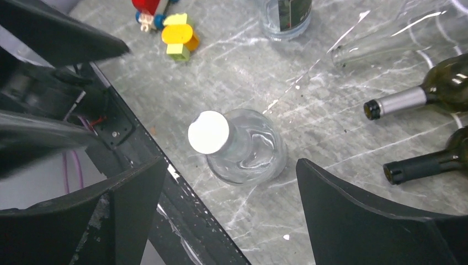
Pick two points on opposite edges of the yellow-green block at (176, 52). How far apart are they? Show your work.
Real size ≈ 4.1 cm
Endpoints: (166, 52), (189, 52)
Size in pixels = 189 - 166 = 23 px
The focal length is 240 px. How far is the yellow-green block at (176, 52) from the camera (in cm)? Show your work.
Depth = focal length · real size / size in pixels = 240 · 4.1 / 23 = 42.8 cm
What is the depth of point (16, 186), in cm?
51.9
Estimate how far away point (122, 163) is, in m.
0.464
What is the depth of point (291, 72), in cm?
41.4
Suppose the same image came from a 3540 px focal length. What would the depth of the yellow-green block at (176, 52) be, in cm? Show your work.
Depth = focal length · real size / size in pixels = 3540 · 4.1 / 23 = 631.0 cm
